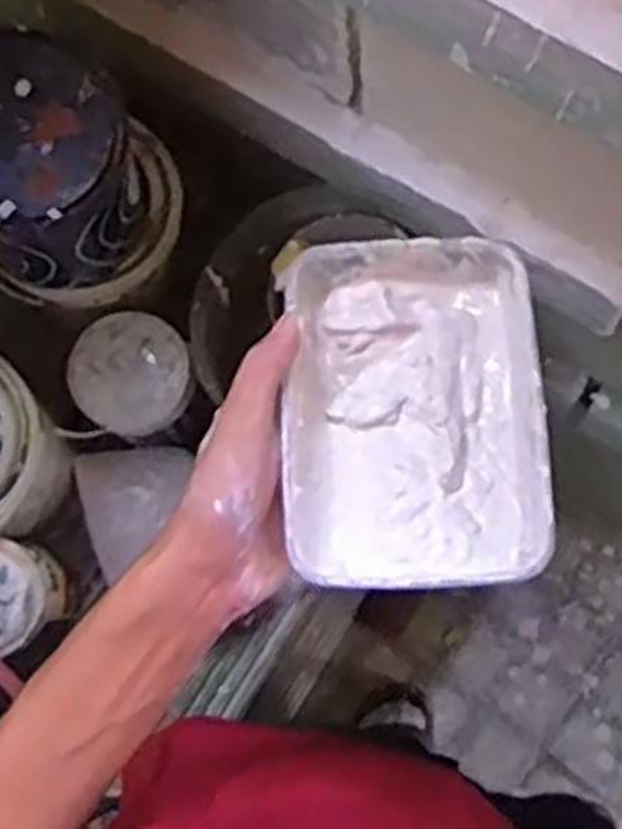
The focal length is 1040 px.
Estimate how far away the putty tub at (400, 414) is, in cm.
47.9
